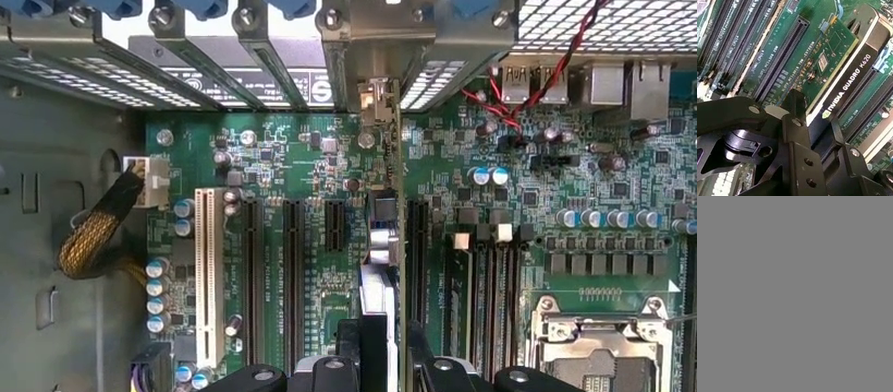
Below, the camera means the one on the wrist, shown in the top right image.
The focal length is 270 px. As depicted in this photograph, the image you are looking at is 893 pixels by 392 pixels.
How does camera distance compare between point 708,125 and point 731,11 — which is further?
point 731,11

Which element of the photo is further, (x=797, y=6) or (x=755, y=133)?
(x=797, y=6)

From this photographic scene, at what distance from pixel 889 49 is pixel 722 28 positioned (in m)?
0.119

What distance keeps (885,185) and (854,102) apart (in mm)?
108

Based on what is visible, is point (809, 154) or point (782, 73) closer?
point (809, 154)

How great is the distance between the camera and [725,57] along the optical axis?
0.197m

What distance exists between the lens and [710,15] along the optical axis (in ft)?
0.610

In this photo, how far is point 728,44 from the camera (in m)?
0.192

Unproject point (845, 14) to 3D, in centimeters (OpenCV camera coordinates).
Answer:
(3.4, -5.6, 18.5)

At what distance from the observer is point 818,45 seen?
0.605 ft

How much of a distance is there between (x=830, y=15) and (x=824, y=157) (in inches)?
4.02

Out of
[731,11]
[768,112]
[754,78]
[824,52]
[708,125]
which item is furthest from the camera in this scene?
[754,78]

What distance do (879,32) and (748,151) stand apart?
0.081 metres

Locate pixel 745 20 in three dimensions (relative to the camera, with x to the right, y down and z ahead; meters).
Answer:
(-0.033, -0.052, 0.186)

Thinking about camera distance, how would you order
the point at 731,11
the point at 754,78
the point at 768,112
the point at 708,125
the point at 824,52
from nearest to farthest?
the point at 708,125
the point at 768,112
the point at 824,52
the point at 731,11
the point at 754,78

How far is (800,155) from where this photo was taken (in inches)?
3.58

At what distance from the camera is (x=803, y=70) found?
0.635 feet

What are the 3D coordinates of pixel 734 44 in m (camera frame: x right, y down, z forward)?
(-0.042, -0.037, 0.193)

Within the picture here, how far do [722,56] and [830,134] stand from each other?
103mm

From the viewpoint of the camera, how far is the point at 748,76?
0.667 feet

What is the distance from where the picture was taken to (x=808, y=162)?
0.091 m

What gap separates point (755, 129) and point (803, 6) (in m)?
0.109

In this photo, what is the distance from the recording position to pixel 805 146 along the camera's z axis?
0.326 feet
